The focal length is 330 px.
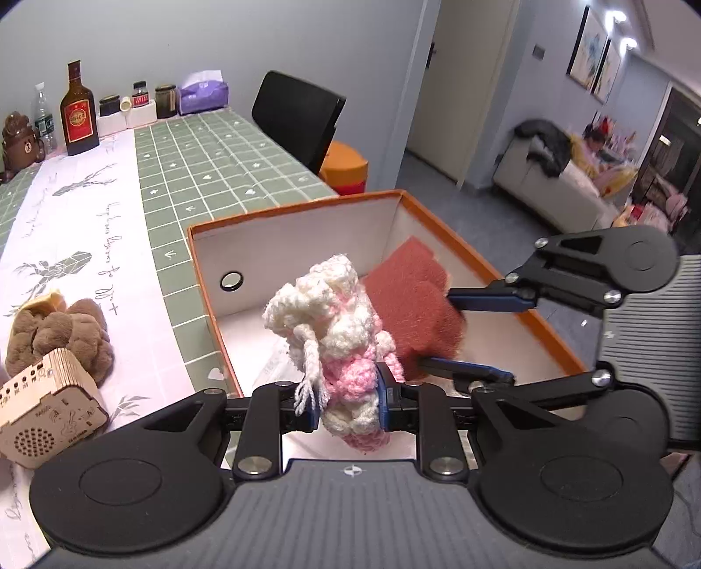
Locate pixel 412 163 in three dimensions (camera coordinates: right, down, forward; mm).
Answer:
(491, -1058, 2523)

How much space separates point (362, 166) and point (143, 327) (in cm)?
90.7

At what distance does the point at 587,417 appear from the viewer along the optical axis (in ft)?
0.321

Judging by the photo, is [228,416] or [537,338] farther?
[537,338]

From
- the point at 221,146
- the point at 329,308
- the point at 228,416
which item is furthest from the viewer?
the point at 221,146

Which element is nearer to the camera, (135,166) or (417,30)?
(135,166)

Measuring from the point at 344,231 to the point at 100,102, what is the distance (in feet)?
2.895

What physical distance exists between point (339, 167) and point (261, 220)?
0.807m

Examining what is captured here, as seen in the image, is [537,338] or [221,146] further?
[221,146]

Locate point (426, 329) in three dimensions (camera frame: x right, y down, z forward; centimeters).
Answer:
(4.3, 2.1, 18.8)

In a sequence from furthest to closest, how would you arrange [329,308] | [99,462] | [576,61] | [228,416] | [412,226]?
1. [576,61]
2. [412,226]
3. [329,308]
4. [228,416]
5. [99,462]

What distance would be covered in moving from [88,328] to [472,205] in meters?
2.379

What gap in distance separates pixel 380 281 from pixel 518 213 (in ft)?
8.214

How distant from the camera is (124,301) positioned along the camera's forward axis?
0.988 feet

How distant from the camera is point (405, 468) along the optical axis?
0.197 ft

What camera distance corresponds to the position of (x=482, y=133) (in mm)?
2030

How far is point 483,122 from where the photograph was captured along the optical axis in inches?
77.51

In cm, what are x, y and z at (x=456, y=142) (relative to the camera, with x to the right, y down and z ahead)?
(79.5, -114.9, 223.5)

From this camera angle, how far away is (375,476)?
0.058 metres

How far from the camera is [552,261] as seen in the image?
15.5cm

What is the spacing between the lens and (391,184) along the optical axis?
1642 millimetres

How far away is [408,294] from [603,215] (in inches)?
90.87

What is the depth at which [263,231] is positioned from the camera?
0.265 metres
